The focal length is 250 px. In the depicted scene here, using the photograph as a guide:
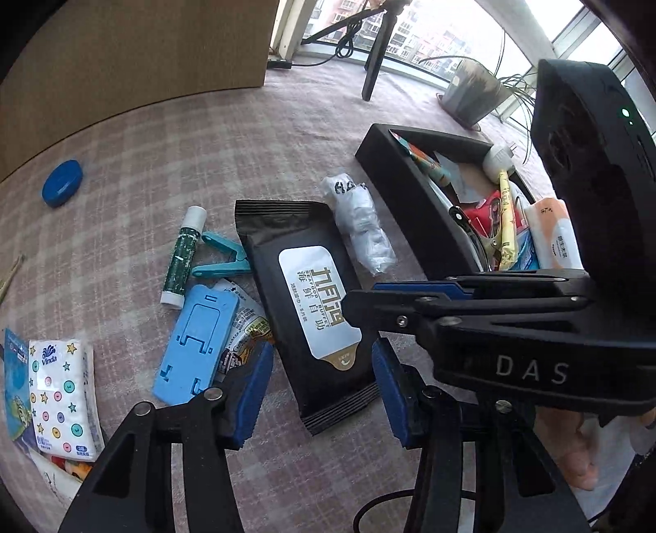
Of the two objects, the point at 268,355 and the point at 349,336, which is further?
the point at 349,336

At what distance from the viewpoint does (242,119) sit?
8.33 inches

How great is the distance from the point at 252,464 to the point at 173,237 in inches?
6.42

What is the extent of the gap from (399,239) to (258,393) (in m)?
0.180

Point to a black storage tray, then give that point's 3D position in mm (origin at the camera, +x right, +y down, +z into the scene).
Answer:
(411, 192), at (75, -77, 205)

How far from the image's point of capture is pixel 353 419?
0.509 ft

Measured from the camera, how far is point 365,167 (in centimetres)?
24.1

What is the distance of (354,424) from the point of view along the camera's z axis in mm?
154

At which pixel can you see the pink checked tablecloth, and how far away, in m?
[206, 156], 0.184 m

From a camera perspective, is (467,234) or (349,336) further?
(467,234)

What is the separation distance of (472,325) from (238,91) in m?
0.323

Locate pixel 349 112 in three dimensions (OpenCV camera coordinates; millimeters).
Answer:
(31, -217, 274)

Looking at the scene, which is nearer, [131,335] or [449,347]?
[449,347]

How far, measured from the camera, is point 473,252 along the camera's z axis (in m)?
0.188

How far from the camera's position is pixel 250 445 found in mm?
128

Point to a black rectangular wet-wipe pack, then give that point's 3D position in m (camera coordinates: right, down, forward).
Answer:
[311, 303], at (-0.009, 0.015, 0.153)

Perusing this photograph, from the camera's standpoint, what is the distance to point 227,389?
8.0 cm

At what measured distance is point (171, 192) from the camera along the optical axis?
16.4 cm

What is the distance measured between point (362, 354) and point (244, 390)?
93 millimetres

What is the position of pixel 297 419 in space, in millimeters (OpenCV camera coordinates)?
(-19, 90, 144)
